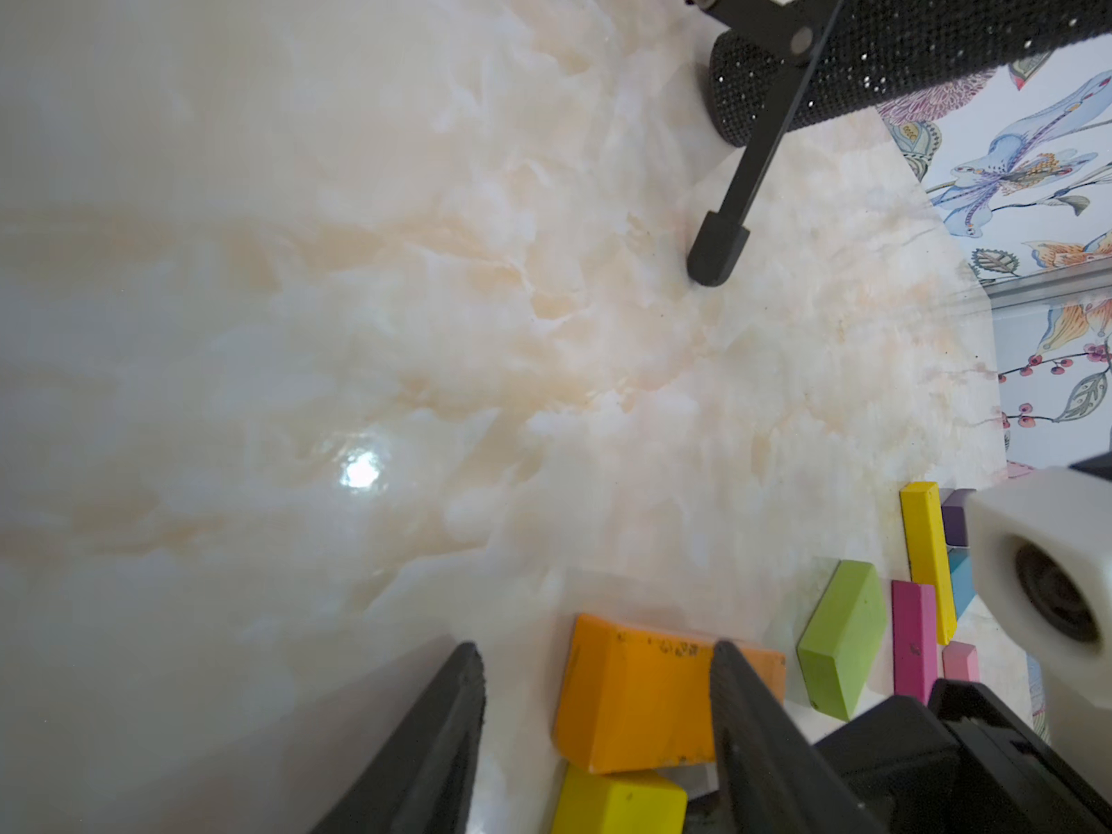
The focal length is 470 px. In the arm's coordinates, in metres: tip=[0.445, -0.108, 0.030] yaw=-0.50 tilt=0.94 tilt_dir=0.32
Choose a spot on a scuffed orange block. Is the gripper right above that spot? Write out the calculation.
Scuffed orange block: at (632, 694)
Where the gripper would land: (541, 648)
Error right in the image: about 0.017 m
Error up in the image: about -0.010 m
Image right, in the arm's axes = (cos(yaw), sin(yaw)) = (cos(-0.50), sin(-0.50)) = (0.878, -0.479)
Image up, in the arm's axes = (-sin(yaw), cos(yaw)) = (0.479, 0.878)
Move = error right * image right + error up * image up = 0.017 * (0.878, -0.479) + (-0.010) * (0.479, 0.878) = (0.010, -0.017) m
Goal = tip + move = (0.445, -0.108) + (0.010, -0.017) = (0.455, -0.125) m
Distance to move = sqrt(0.010^2 + (-0.017)^2) = 0.01972 m
Lined up (within 0.02 m)? 0.01972 < 0.02, so yes
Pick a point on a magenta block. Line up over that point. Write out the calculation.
Magenta block: at (914, 634)
Where the gripper would land: (541, 648)
Error right in the image: about 0.251 m
Error up in the image: about -0.042 m, ignoring height (the point only appears above the landing spot because of the viewpoint)
Image right, in the arm's axes = (cos(yaw), sin(yaw)) = (cos(-0.50), sin(-0.50)) = (0.878, -0.479)
Image up, in the arm's axes = (-sin(yaw), cos(yaw)) = (0.479, 0.878)
Move = error right * image right + error up * image up = 0.251 * (0.878, -0.479) + (-0.042) * (0.479, 0.878) = (0.200, -0.157) m
Goal = tip + move = (0.445, -0.108) + (0.200, -0.157) = (0.645, -0.265) m
Distance to move = sqrt(0.200^2 + (-0.157)^2) = 0.254 m
Lined up already (within 0.02 m)? 0.254 >= 0.02, so no
